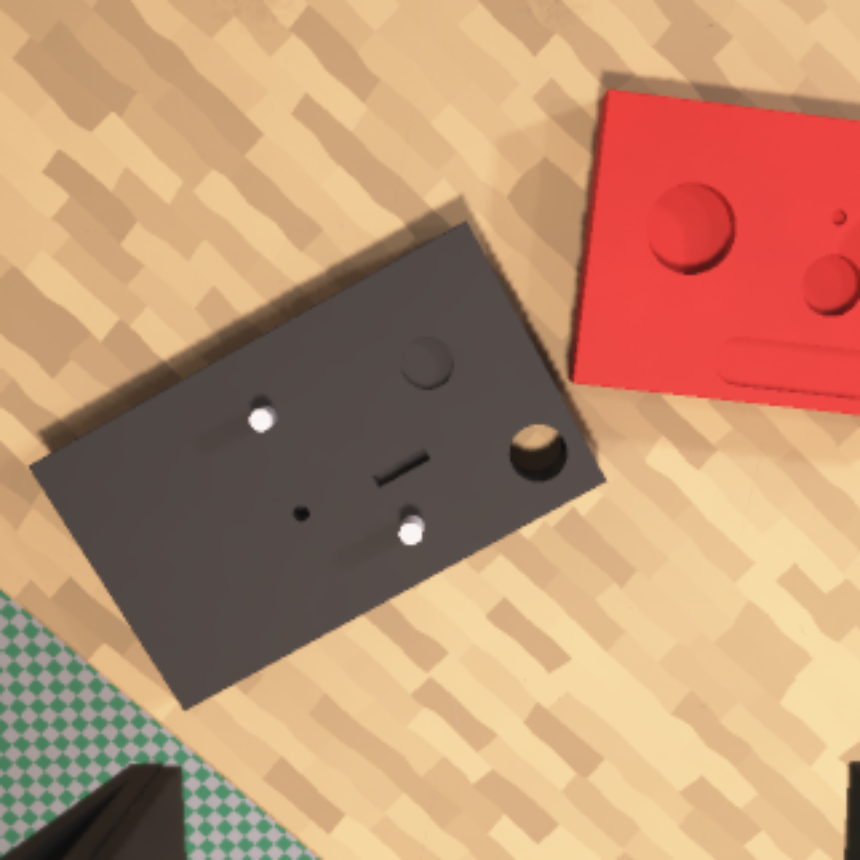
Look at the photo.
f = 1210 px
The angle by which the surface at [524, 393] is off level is 0°.
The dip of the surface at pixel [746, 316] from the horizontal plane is 0°.
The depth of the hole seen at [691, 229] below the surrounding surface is 10 mm.
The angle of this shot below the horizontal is 83°.
